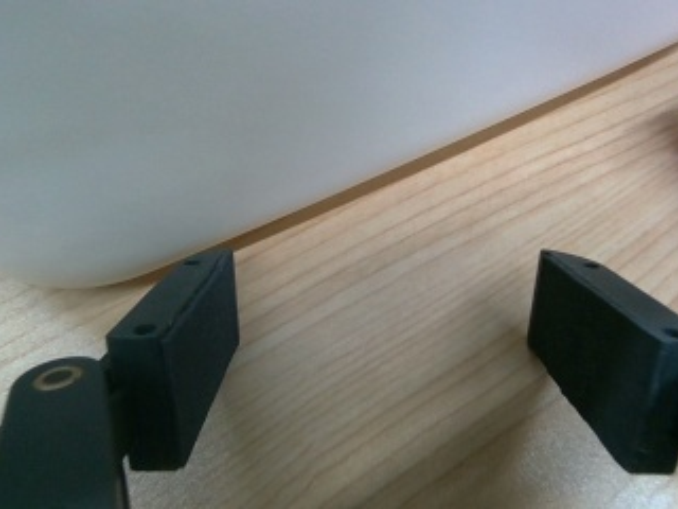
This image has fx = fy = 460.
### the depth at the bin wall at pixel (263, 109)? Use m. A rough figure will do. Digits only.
0.08

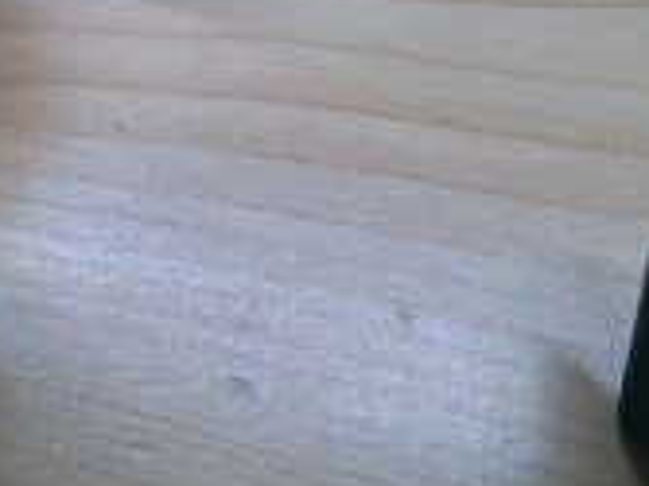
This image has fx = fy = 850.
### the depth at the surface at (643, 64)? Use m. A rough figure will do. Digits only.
0.13

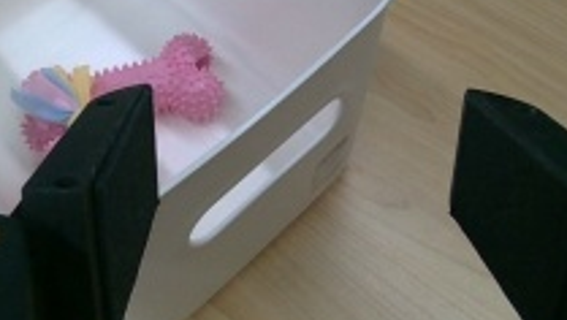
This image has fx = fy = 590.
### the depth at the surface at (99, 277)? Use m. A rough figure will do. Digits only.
0.07

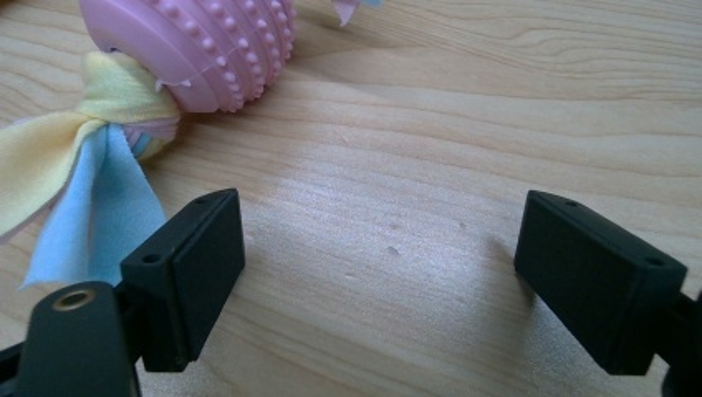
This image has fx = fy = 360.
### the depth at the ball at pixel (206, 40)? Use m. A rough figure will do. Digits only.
0.09

